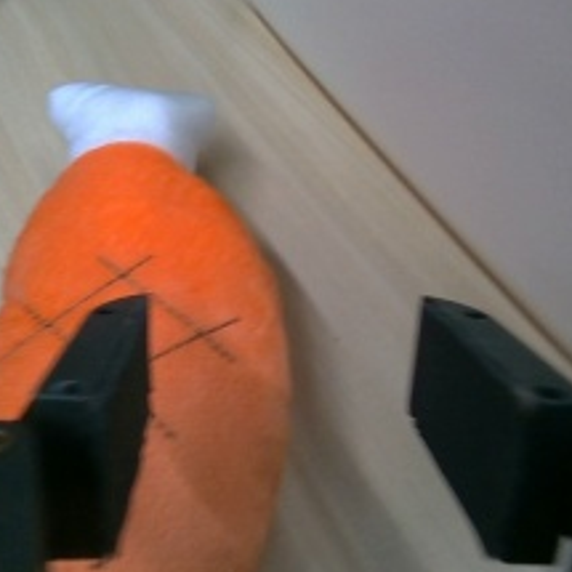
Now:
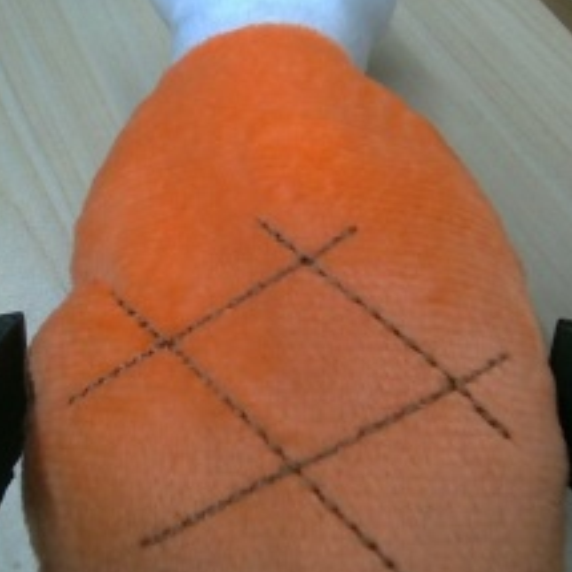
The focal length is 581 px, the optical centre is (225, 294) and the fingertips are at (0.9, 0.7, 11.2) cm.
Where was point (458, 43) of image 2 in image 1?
[276, 136]
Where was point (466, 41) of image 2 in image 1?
[281, 134]
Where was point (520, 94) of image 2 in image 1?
[314, 167]
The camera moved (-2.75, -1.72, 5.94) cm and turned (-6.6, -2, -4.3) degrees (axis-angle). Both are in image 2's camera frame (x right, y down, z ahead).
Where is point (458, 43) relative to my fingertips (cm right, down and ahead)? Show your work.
In image 1: (276, 136)
Lens distortion: small
Without the rotation = (276, 136) rotated by (6.6, 2, 4.3) degrees = (314, 66)
Disparity in x = 314 − 458 = -144 px
Pixels from centre = 314 − 225 = 89 px
Depth = (focal length × move right − pixels from centre × move ahead) / disparity = (581 × (-2.75) − 89 × 5.94) / (-144) = (-1597.75 − 528.66) / (-144) = -2126.41 / (-144) = 14.8 cm
Right of the camera = (x − centre x) × depth / focal length = (458 − 225) × 14.8 / 581 = 5.9 cm
Down from the camera = (y − centre y) × depth / focal length = (43 − 294) × 14.8 / 581 = -6.4 cm
From the fingertips = (right, down, depth) − fingertips = (5.9, -6.4, 14.8) − (0.9, 0.7, 11.2) = (5.0, -7.1, 3.6) cm
Would closing now pinch that exact spot? no
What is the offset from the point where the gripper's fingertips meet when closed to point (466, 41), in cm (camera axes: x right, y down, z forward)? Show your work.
In image 1: (281, 134)
Lens distortion: small
Without the rotation = (281, 134) rotated by (6.6, 2, 4.3) degrees = (319, 64)
Disparity in x = 319 − 466 = -147 px
Pixels from centre = 319 − 225 = 94 px
Depth = (focal length × move right − pixels from centre × move ahead) / disparity = (581 × (-2.75) − 94 × 5.94) / (-147) = (-1597.75 − 558.36) / (-147) = -2156.11 / (-147) = 14.7 cm
Right of the camera = (x − centre x) × depth / focal length = (466 − 225) × 14.7 / 581 = 6.1 cm
Down from the camera = (y − centre y) × depth / focal length = (41 − 294) × 14.7 / 581 = -6.4 cm
From the fingertips = (right, down, depth) − fingertips = (6.1, -6.4, 14.7) − (0.9, 0.7, 11.2) = (5.2, -7.1, 3.5) cm
Would closing now pinch that exact spot? no
